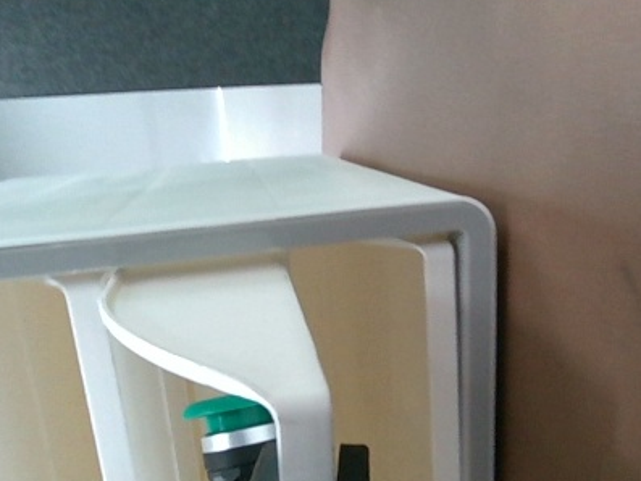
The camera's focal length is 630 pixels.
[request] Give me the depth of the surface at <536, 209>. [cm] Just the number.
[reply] 21.5
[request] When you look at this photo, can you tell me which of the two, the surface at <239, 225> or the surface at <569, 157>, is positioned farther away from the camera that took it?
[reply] surface at <239, 225>
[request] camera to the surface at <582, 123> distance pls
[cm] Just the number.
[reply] 18.3
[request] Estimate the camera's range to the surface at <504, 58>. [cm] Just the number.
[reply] 23.2
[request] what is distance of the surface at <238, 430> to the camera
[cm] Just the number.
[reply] 21.6
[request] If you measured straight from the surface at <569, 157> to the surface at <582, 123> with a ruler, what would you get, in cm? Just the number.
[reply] 1.2
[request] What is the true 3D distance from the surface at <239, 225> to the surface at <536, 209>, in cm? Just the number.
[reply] 10.4
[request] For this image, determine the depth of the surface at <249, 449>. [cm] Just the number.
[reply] 21.2
